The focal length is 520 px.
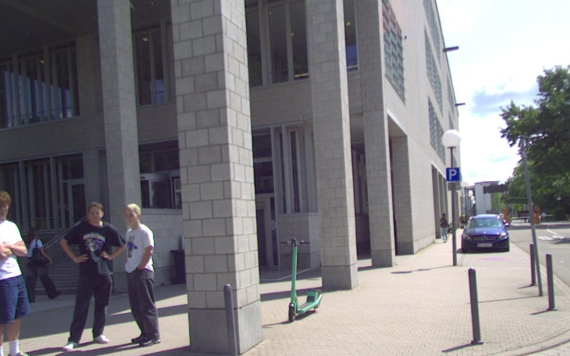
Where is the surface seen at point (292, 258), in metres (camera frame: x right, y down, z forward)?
(0.11, 1.15, 7.50)

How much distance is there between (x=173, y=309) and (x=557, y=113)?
56.7 meters

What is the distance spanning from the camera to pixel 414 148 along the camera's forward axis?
23697 millimetres

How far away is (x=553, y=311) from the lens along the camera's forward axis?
24.4ft

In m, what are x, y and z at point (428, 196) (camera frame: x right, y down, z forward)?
(8.12, 1.02, 29.29)

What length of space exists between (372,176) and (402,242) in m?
6.01

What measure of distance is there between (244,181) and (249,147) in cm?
44

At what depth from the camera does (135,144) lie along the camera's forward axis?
13.4m

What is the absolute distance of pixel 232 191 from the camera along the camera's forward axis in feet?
19.0

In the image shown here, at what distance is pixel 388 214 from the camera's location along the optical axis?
1583cm

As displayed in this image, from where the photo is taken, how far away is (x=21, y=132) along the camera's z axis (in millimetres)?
21170

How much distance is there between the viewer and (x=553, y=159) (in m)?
55.4

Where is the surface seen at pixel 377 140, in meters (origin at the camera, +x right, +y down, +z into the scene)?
(2.84, -1.07, 16.07)

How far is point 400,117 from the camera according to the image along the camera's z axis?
19.8 metres

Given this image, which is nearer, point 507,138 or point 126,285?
point 126,285

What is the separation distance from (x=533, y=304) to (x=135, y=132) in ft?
32.5

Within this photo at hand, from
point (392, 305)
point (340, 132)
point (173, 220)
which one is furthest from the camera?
point (173, 220)

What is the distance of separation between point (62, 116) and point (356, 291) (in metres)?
15.7

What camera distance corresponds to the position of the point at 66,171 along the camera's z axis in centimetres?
2115

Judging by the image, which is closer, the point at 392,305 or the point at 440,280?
the point at 392,305

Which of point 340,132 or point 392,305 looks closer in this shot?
point 392,305

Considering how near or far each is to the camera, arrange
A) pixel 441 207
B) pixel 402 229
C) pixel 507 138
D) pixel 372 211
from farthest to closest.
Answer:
pixel 507 138 > pixel 441 207 > pixel 402 229 > pixel 372 211

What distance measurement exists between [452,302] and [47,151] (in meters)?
17.4
